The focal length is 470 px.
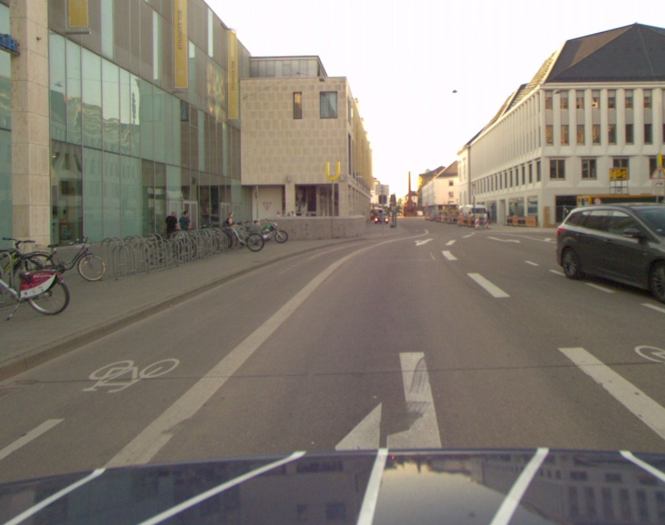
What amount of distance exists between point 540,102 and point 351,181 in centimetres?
1944

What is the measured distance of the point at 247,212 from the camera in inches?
1889

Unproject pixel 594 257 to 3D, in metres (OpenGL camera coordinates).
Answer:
(4.69, 0.08, -7.95)

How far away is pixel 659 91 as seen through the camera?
3861 centimetres

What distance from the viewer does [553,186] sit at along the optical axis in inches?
1607

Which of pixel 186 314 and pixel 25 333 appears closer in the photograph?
pixel 25 333

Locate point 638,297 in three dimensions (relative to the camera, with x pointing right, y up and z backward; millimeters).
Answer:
(4794, -543, -6945)

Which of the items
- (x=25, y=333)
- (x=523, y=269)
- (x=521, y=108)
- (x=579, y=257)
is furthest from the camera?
(x=521, y=108)

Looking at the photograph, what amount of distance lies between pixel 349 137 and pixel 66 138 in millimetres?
26344

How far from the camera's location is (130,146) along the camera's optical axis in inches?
1020

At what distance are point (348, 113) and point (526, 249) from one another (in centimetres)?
2964

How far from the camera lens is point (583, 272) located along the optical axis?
8.30 m

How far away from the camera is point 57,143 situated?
2062 centimetres

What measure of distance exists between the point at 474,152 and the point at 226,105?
49.0m

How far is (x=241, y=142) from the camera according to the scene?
43993 millimetres

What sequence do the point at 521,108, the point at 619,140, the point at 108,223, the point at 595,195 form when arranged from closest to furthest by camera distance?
the point at 108,223
the point at 595,195
the point at 619,140
the point at 521,108

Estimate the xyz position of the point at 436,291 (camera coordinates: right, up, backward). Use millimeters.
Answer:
(2100, -552, -9232)

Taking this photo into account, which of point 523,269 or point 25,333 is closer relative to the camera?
point 25,333

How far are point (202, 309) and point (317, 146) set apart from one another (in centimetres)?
3613

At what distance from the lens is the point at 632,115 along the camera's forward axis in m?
39.3

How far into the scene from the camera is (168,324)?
7777 mm

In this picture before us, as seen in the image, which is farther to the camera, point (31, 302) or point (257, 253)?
point (257, 253)

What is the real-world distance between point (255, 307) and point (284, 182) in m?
36.2
